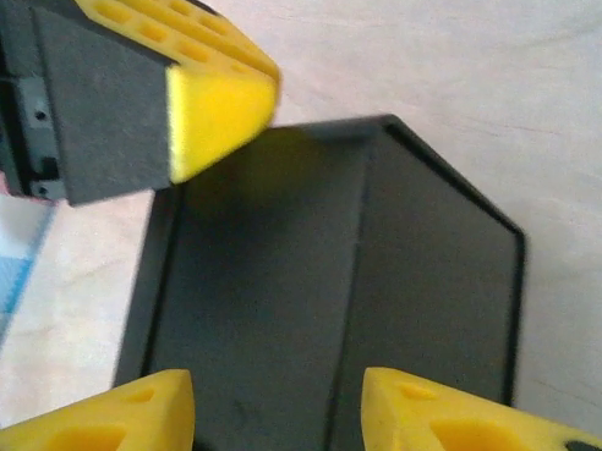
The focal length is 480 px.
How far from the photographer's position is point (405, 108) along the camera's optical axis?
0.32 meters

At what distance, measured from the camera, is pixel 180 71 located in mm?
117

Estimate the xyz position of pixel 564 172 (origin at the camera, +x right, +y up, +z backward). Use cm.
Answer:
(13.7, 2.7, -25.7)

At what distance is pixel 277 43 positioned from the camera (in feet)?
1.37

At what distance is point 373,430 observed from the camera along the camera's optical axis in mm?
85

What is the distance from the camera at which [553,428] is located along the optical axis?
69mm

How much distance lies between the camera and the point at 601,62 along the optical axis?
0.26 metres

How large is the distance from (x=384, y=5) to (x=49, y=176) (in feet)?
0.95

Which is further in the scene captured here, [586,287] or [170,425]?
[586,287]

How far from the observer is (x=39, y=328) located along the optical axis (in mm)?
572

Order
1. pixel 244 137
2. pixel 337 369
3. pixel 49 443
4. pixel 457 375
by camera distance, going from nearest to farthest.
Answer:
pixel 49 443 < pixel 337 369 < pixel 244 137 < pixel 457 375

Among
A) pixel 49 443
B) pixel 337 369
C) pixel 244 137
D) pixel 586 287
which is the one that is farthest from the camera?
pixel 586 287

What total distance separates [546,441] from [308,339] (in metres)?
0.07

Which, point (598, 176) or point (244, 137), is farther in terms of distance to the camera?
point (598, 176)

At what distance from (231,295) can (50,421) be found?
7.7 centimetres

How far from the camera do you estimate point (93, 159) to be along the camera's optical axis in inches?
5.25

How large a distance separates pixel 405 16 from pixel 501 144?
124 mm

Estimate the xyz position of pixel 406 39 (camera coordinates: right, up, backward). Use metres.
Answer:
(0.073, 0.129, -0.334)

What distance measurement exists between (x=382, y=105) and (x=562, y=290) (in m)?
0.16

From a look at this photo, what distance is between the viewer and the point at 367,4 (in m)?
0.36

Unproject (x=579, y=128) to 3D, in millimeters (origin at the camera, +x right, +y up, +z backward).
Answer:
(144, 50, -257)

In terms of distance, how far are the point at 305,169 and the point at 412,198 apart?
0.120 ft

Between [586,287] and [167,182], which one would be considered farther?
[586,287]
